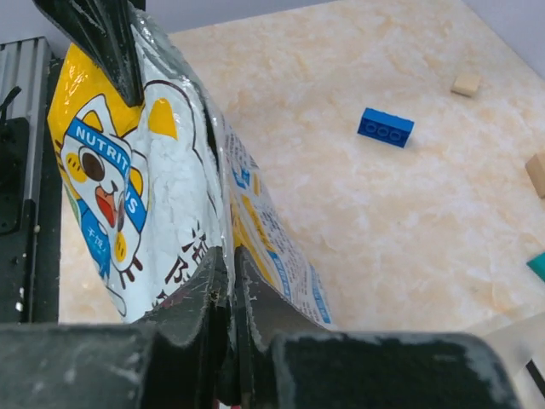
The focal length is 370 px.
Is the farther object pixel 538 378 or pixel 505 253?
pixel 505 253

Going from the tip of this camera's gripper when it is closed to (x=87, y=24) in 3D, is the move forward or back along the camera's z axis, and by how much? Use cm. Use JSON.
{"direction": "forward", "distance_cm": 3.3}

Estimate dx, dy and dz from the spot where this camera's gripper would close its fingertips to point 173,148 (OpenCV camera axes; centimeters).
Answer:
(-3.0, -4.8, 2.3)

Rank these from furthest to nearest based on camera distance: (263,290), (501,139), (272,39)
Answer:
(272,39) > (501,139) > (263,290)

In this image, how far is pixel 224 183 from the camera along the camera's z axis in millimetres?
152

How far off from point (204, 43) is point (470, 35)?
1.442 ft

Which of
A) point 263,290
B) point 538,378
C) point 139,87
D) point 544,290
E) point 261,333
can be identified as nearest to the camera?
point 261,333

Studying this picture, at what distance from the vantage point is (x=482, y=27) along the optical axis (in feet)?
2.103

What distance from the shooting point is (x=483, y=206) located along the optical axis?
18.02 inches

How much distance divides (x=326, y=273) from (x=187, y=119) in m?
0.287

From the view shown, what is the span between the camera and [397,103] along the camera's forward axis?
54.7 cm

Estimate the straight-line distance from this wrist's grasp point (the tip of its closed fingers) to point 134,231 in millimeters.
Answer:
94

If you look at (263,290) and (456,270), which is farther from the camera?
(456,270)

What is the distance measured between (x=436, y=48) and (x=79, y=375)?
0.696m

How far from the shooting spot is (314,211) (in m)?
0.451

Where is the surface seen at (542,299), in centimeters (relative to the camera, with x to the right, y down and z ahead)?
(27.6, 9.8, 40.0)

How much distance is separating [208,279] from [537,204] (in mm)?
485

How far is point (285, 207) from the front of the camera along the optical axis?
0.453 m

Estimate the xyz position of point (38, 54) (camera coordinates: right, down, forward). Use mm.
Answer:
(-407, -261, 604)

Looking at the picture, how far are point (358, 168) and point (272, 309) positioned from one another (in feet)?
1.373

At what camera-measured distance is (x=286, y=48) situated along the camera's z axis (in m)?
0.612

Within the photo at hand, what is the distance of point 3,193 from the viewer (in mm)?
446

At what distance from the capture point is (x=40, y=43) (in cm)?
62.0

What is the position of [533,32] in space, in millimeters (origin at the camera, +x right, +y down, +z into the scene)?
(383, -253, 575)

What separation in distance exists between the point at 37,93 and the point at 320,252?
503mm

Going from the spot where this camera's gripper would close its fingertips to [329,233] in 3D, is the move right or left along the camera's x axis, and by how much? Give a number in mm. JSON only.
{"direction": "right", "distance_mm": 83}

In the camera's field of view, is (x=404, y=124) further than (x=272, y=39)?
No
